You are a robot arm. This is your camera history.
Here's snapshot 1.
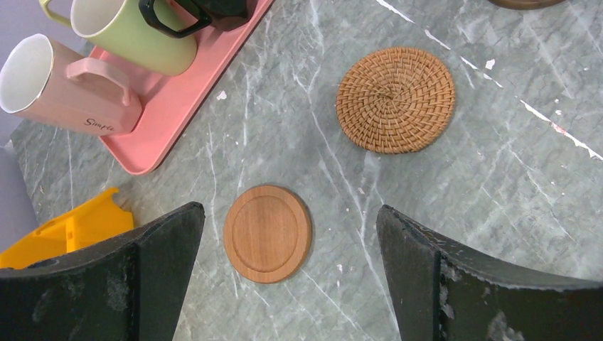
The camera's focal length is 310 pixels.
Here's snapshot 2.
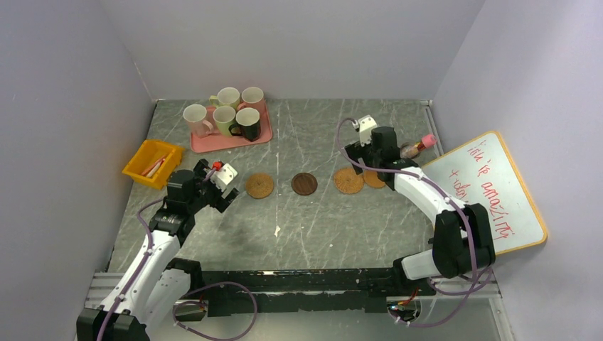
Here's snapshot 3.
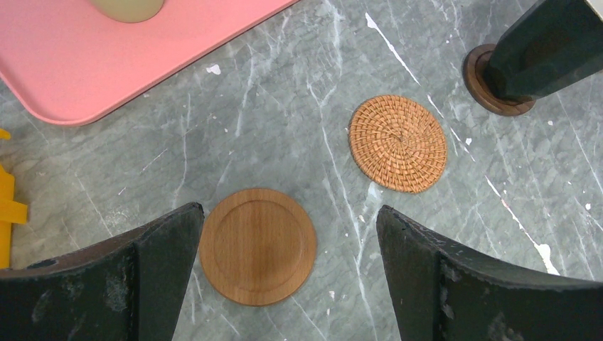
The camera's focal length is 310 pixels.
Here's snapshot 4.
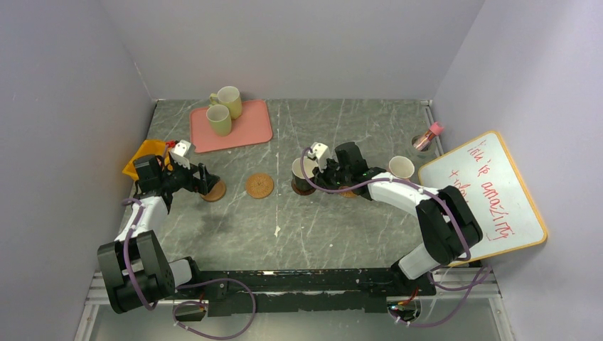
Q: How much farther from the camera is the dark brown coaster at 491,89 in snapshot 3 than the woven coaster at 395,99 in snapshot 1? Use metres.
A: 0.065 m
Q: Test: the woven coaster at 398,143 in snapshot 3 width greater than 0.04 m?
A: Yes
